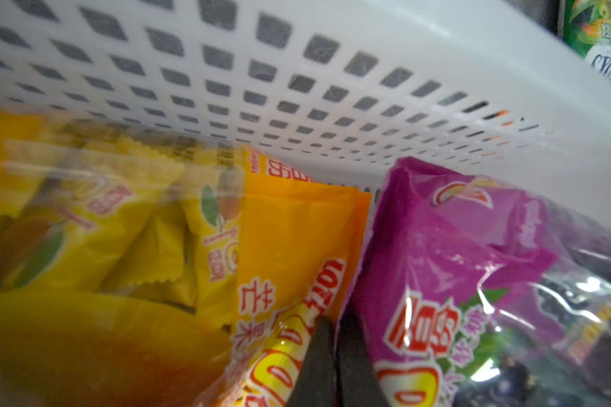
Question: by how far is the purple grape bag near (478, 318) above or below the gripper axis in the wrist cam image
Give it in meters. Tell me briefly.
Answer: 0.02 metres up.

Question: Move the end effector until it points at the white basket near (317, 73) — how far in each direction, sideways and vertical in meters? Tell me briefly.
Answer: It needs 0.00 metres to the left and 0.09 metres up.

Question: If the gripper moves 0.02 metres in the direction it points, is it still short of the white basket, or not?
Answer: no

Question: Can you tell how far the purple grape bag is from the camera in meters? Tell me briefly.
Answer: The depth is 0.08 metres.

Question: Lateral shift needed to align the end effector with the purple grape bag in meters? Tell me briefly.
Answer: I'd say 0.05 metres to the right.

